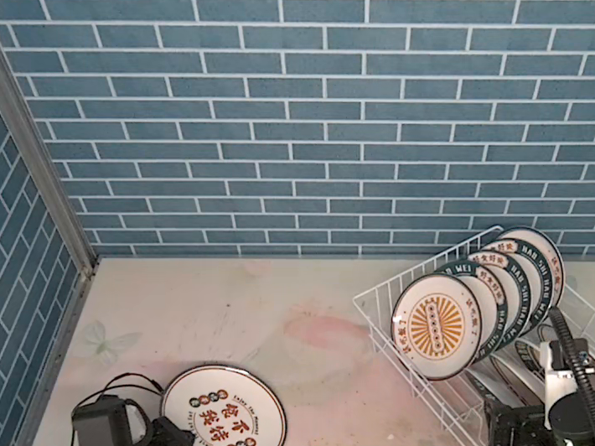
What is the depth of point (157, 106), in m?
1.012
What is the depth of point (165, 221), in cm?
120.2
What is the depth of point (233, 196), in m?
1.162
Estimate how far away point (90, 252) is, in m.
1.249
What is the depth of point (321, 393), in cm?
104.5
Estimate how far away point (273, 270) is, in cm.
123.0
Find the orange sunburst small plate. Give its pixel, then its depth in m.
(437, 323), 1.036 m
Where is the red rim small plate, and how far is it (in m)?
(555, 259), 1.029 m
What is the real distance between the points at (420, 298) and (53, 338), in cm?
69.2
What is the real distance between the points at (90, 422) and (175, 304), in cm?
49.3
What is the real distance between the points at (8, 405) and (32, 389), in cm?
8.3
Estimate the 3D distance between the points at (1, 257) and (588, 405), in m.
0.917
